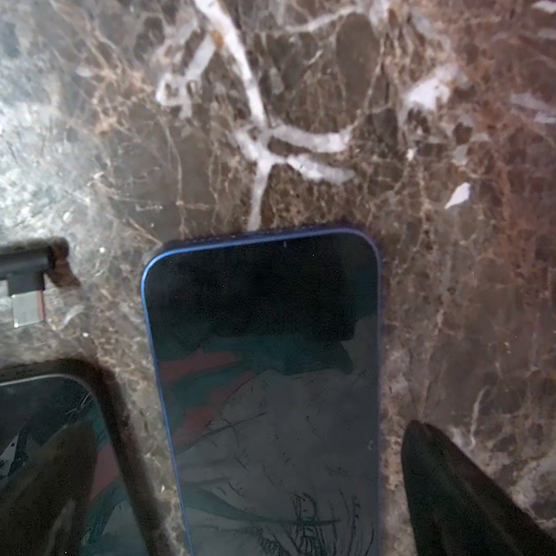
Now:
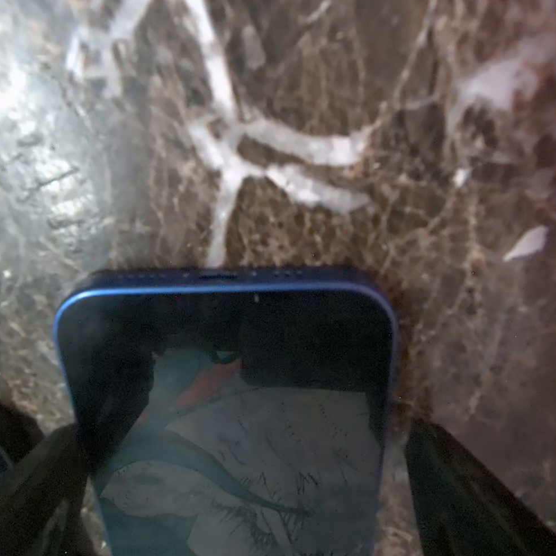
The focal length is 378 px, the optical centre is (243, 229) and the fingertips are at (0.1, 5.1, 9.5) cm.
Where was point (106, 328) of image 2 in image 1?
[180, 278]
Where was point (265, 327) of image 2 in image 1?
[290, 267]
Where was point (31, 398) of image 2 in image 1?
[111, 353]
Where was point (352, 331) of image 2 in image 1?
[351, 264]
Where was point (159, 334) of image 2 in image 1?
[217, 279]
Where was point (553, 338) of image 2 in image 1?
[485, 262]
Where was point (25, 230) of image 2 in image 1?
[119, 214]
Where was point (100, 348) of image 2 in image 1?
[174, 295]
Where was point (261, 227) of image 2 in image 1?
[285, 199]
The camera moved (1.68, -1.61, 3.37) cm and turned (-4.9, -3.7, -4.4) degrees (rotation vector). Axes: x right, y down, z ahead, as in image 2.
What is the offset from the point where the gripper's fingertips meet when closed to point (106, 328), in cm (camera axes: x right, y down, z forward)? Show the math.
Match in image 1: (180, 278)
Lens distortion: small
Corrected for the turn = (180, 278) rotated by (4.9, 3.7, 4.4) degrees = (203, 241)
Shift in x = 203 − 106 = 97 px
Pixels from centre = 203 − 243 = -40 px
Depth = (focal length × move right − pixels from centre × move ahead) / shift = (378 × 1.68 − (-40) × 3.37) / 97 = (635.04 − (-134.8)) / 97 = 769.84 / 97 = 7.9 cm
Right of the camera ≈ -2.9 cm
Down from the camera ≈ 1.9 cm
From the fingertips = (right, down, depth) − fingertips = (-2.9, 1.9, 7.9) − (0.1, 5.1, 9.5) = (-3.0, -3.2, -1.6) cm
Would the fingertips close on that exact spot? no
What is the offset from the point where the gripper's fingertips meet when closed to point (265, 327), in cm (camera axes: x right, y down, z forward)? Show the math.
Match in image 1: (290, 267)
Lens distortion: small
Corrected for the turn = (290, 267) rotated by (4.9, 3.7, 4.4) degrees = (313, 239)
Shift in y = 239 − 327 = -88 px
Pixels from centre = 239 − 229 = 10 px
Depth = (focal length × move down − pixels from centre × move ahead) / shift = (378 × (-1.61) − 10 × 3.37) / (-88) = (-608.58 − 33.7) / (-88) = -642.28 / (-88) = 7.3 cm
Right of the camera = (x − centre x) × depth / focal length = (265 − 243) × 7.3 / 378 = 0.4 cm
Down from the camera = (y − centre y) × depth / focal length = (327 − 229) × 7.3 / 378 = 1.9 cm
From the fingertips = (right, down, depth) − fingertips = (0.4, 1.9, 7.3) − (0.1, 5.1, 9.5) = (0.3, -3.2, -2.2) cm
Would the fingertips close on that exact spot? no
